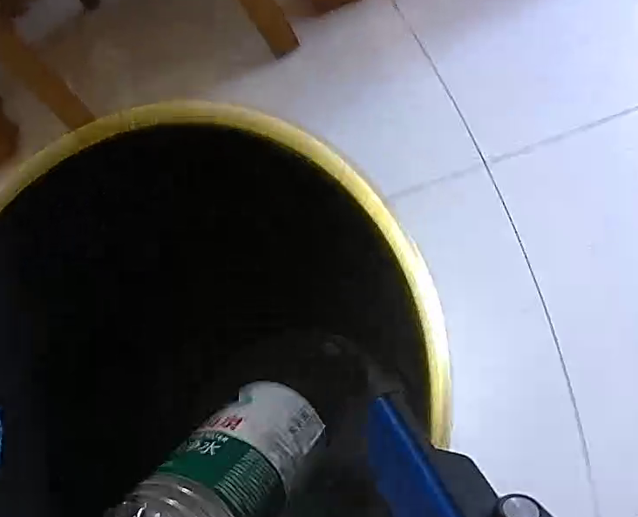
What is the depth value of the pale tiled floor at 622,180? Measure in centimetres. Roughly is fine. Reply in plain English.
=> It's roughly 58 centimetres from the lens.
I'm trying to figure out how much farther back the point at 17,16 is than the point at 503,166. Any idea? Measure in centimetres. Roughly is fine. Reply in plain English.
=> by 52 centimetres
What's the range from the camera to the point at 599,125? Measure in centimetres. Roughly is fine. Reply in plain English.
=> 62 centimetres.
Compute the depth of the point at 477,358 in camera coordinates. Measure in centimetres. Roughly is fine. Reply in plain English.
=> The depth is 57 centimetres.
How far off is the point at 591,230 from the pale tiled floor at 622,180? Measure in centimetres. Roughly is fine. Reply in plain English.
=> Around 8 centimetres.
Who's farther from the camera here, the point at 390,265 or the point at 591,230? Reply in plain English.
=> The point at 591,230, I'd say.
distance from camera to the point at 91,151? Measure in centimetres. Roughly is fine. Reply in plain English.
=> It's roughly 22 centimetres from the lens.
